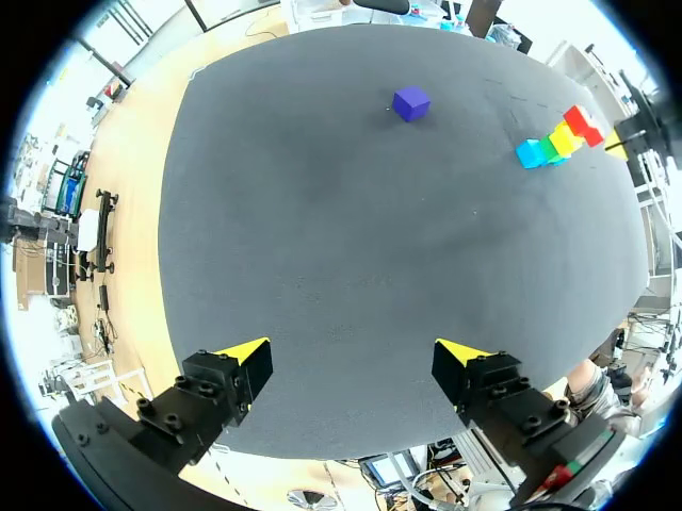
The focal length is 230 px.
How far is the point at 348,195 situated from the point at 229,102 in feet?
0.815

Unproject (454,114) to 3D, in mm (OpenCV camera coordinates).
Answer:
(135, -191, 225)

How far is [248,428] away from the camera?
0.207 meters

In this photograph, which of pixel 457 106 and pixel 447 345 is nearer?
pixel 447 345

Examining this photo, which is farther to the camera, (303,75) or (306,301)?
(303,75)

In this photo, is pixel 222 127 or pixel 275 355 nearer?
pixel 275 355

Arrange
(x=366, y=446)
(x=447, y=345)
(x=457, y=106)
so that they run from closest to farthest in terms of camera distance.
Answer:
(x=447, y=345), (x=366, y=446), (x=457, y=106)

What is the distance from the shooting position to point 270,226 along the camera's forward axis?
222 mm

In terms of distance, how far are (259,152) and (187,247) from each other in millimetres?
147

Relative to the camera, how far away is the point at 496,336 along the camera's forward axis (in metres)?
0.204

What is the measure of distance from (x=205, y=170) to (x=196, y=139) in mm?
70

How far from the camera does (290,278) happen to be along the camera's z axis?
218 mm

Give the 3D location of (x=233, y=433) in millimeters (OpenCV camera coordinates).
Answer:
(-161, 239, 207)

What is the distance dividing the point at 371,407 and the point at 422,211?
0.708ft

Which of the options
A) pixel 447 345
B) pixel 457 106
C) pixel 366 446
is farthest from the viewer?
pixel 457 106

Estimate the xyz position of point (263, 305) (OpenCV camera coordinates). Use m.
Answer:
(-0.091, 0.046, 0.217)

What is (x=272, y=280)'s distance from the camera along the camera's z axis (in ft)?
0.716

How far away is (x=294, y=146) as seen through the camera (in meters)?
0.227

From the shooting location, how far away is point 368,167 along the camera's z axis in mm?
222

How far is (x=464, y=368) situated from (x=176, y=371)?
0.342 meters

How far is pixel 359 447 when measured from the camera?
0.202 meters

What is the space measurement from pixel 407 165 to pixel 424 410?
10.76 inches

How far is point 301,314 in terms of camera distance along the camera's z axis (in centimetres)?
21.5
